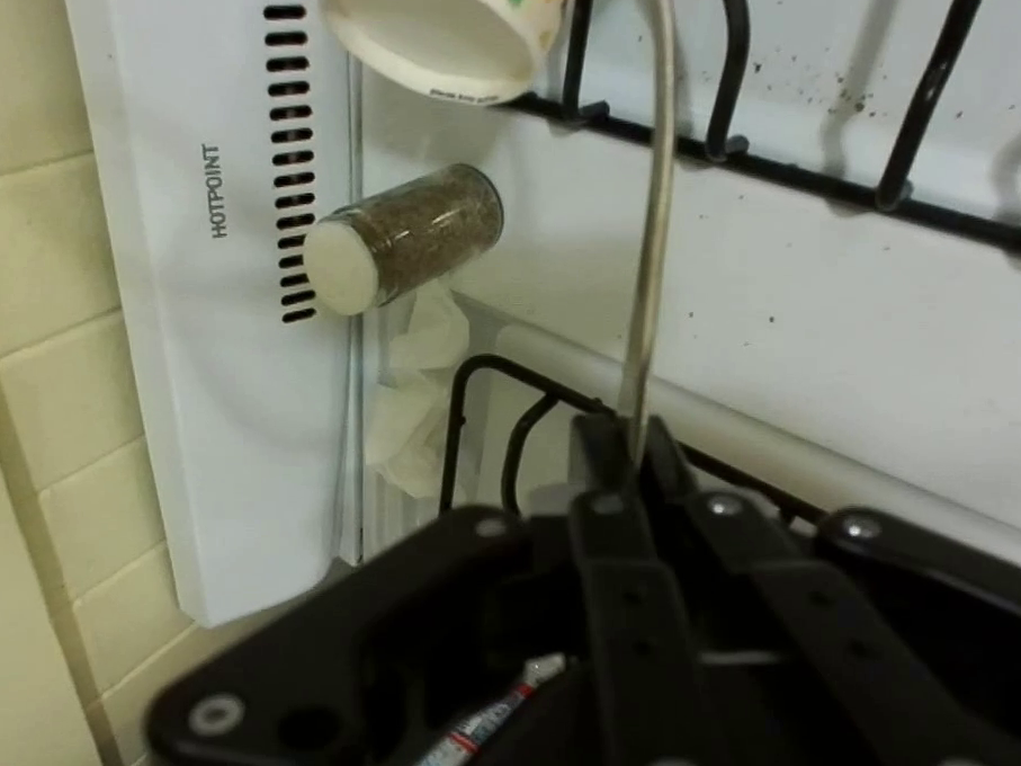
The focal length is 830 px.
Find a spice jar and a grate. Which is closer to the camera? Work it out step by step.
Spice jar: pixel (414, 232), depth ≈ 33.1 cm
Grate: pixel (807, 180), depth ≈ 29.7 cm
Depths: 29.7 < 33.1
Closer: grate
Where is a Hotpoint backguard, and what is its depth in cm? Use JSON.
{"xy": [223, 338], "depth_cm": 41.5}
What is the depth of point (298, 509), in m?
0.510
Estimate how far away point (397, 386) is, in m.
0.452
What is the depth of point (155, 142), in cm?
35.0
